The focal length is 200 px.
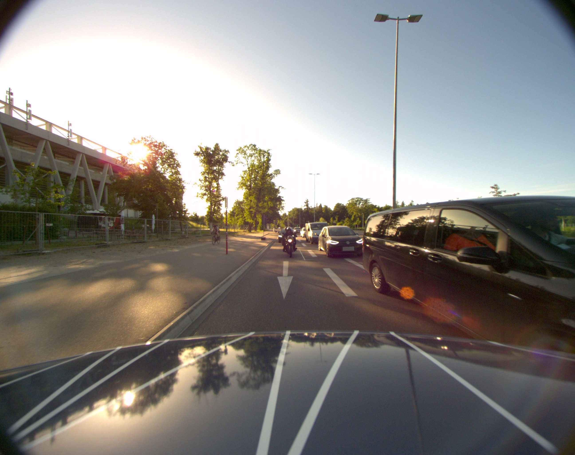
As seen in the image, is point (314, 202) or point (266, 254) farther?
point (314, 202)

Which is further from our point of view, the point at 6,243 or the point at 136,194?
the point at 136,194

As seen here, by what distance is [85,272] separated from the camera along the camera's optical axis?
6.78m

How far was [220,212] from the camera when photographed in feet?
144

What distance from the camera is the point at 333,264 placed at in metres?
8.75

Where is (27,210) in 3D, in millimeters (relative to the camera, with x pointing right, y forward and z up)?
(-17958, 13866, 1293)

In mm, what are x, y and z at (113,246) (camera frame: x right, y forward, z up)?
(-12224, 14093, -1200)

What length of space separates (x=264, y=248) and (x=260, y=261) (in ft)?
14.3

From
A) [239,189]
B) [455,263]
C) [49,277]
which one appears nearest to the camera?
[455,263]

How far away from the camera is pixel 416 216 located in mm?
3257

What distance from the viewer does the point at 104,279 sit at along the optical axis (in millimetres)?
5992

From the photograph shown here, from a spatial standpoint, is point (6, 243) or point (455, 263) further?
point (6, 243)

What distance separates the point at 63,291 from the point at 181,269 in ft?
9.97

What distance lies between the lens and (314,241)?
689 inches

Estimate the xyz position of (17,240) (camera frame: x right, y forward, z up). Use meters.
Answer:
(-17.84, 13.27, -0.72)

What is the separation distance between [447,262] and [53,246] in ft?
65.5

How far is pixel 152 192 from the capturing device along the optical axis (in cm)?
3953

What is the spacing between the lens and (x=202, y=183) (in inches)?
1540

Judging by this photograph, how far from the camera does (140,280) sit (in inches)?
232

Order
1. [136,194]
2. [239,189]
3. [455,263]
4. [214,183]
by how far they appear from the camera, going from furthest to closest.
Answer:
[239,189] > [214,183] > [136,194] > [455,263]

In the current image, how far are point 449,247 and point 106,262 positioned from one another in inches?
464

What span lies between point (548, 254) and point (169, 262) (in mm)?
10672

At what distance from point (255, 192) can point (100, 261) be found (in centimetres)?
4148
